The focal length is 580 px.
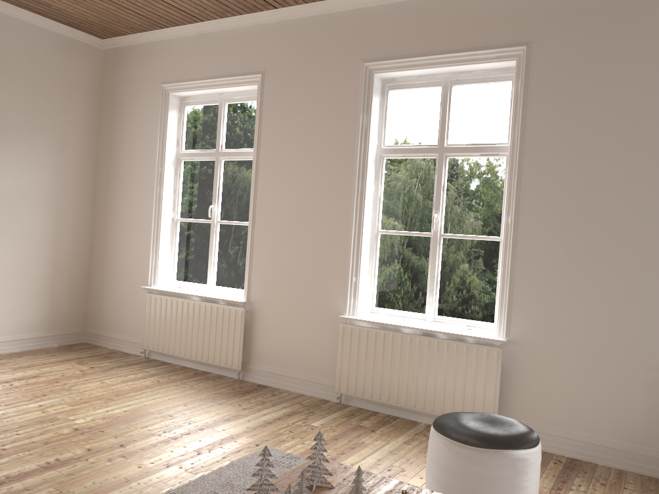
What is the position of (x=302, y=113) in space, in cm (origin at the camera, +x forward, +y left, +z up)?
(470, 21, 108)

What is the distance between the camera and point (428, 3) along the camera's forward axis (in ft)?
13.6

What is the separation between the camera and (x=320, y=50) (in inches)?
182

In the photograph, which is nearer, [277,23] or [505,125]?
[505,125]

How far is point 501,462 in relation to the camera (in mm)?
2515

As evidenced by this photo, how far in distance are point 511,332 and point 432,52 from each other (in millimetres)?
2018

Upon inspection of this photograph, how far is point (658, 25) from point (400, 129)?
179 centimetres

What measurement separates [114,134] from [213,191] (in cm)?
134

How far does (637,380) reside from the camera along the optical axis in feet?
11.3

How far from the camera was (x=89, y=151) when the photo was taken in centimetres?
592

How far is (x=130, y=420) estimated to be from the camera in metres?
3.71

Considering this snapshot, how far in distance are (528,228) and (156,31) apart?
3897 mm

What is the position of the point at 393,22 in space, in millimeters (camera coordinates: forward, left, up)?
(4299, -473, 1660)

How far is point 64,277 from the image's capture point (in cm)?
578

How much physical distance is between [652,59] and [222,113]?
3485 millimetres

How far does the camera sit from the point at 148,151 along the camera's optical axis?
221 inches

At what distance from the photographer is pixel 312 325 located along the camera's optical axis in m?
4.60

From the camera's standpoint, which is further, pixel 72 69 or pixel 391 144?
pixel 72 69

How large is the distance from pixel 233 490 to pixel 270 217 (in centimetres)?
247

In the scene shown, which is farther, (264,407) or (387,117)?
(387,117)

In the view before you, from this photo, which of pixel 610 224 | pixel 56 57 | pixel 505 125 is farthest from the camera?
pixel 56 57

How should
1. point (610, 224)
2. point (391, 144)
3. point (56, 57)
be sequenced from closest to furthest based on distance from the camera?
point (610, 224)
point (391, 144)
point (56, 57)

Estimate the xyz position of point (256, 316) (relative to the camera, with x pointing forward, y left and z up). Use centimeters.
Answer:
(489, 61, -58)
